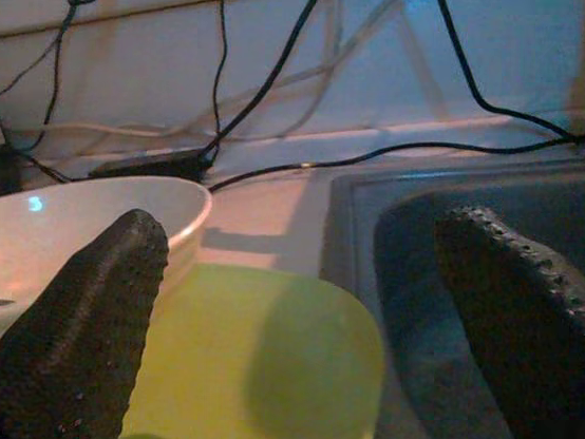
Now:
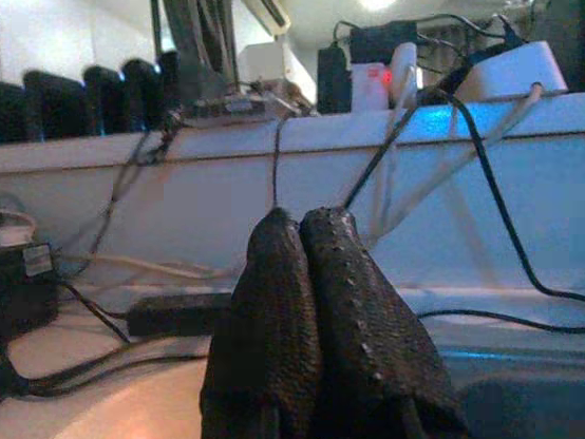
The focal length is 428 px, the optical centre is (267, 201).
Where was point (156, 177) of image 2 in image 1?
[98, 37]
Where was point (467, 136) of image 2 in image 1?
out of view
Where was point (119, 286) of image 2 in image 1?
[79, 156]
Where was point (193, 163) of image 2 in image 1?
[137, 14]
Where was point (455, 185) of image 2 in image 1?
[408, 15]
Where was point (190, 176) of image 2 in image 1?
[135, 30]
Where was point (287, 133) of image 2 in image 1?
out of view
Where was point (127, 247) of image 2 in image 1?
[80, 114]
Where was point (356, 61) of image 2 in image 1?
out of view
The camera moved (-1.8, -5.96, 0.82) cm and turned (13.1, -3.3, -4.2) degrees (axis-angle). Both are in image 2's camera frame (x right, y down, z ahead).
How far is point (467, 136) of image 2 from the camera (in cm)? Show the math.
In image 1: out of view, so can't triangulate
Depth by eye ≈ 43.0 cm
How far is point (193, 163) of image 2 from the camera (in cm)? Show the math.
In image 1: (137, 14)
Lens distortion: small
With the camera's turn undone = (137, 14) rotated by (-13.1, 3.3, 4.2) degrees = (181, 116)
Shift in y = 116 - 163 = -47 px
Pixels from centre = 116 - 201 = -85 px
Depth = (focal length * move down - pixels from centre * move ahead) / shift = (428 * (-5.96) - (-85) * 0.82) / (-47) = (-2550.88 - (-69.7)) / (-47) = -2481.18 / (-47) = 52.8 cm
